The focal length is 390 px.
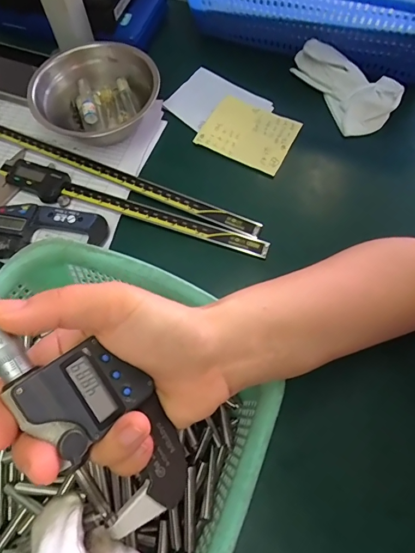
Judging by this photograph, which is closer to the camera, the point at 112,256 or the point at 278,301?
the point at 278,301

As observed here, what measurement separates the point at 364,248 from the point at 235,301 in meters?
0.12

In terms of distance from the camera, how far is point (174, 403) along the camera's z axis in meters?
0.20

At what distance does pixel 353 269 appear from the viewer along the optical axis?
0.26m

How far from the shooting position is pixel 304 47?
0.41 metres

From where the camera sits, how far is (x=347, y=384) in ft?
1.06

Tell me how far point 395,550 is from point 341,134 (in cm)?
36.1

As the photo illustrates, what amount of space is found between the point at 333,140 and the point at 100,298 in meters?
0.34

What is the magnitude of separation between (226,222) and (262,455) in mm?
205

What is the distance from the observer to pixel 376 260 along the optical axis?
0.862 feet

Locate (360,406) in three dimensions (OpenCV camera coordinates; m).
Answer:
(0.122, 0.103, 0.320)

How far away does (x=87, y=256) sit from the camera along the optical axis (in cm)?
28.8

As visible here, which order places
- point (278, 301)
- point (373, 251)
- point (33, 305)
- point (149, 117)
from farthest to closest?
point (149, 117) → point (373, 251) → point (278, 301) → point (33, 305)

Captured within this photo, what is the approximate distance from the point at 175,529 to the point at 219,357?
0.14 meters

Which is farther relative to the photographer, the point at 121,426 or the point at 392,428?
the point at 392,428

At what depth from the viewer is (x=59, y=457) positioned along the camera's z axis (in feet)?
0.56

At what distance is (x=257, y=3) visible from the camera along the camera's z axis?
39.1cm

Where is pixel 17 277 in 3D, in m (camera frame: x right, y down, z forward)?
(-0.140, 0.000, 0.291)

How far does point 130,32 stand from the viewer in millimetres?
432

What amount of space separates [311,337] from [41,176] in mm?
302

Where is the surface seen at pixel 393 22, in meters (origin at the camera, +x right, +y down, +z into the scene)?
(0.176, -0.241, 0.358)

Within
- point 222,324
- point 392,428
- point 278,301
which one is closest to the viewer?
point 222,324
